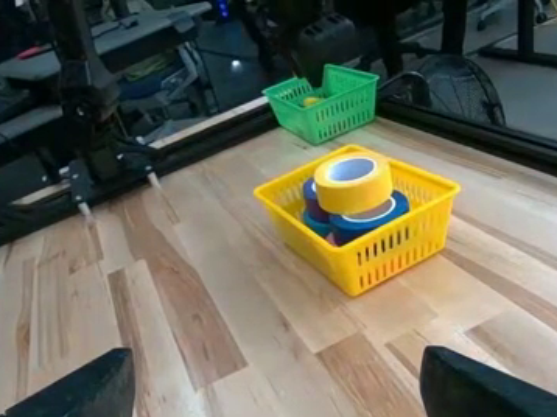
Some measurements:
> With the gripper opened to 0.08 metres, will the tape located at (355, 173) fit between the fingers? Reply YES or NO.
YES
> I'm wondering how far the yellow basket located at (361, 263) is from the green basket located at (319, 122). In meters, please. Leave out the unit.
0.335
